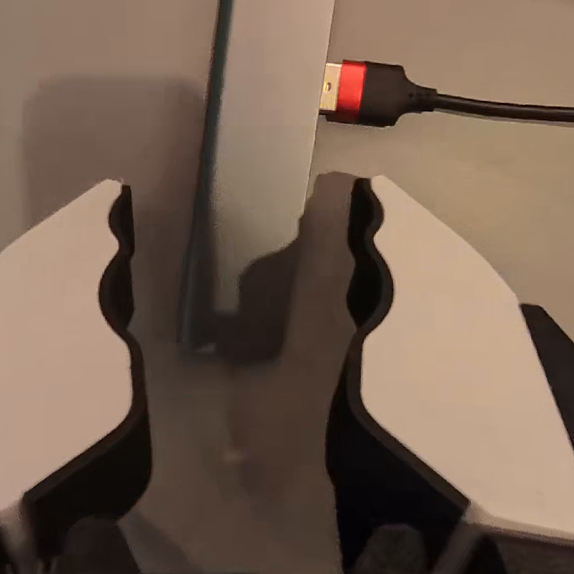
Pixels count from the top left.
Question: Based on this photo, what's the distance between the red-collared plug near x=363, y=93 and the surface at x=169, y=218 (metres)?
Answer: Approximately 0.060 metres

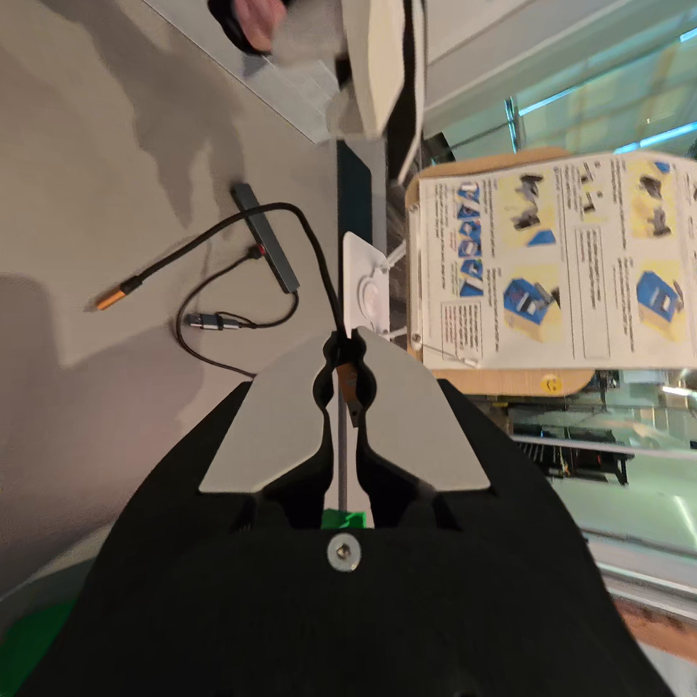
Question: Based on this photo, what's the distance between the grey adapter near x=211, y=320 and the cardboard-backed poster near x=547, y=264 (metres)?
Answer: Approximately 0.426 metres

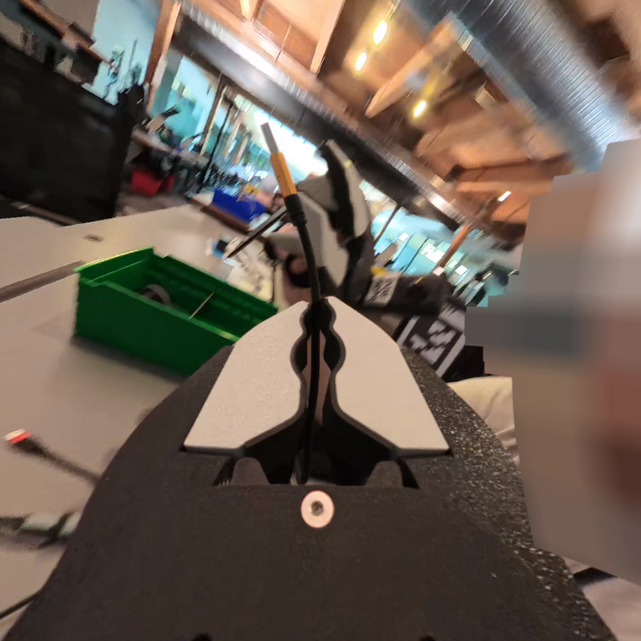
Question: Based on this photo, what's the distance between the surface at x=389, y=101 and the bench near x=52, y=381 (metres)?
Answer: Approximately 5.604 metres

